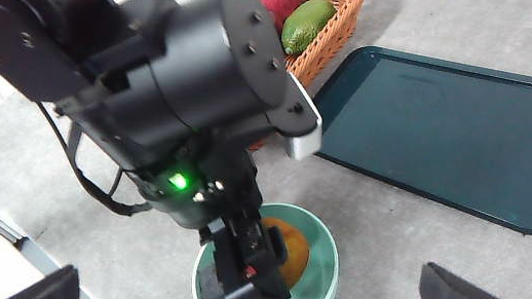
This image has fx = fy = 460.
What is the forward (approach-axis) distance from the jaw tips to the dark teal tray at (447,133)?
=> approximately 12.7 inches
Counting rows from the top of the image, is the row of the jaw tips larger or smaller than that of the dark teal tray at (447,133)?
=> larger
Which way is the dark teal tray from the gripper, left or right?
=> right
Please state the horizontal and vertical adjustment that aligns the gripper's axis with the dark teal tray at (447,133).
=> right: 7.4 inches, then down: 2.3 inches
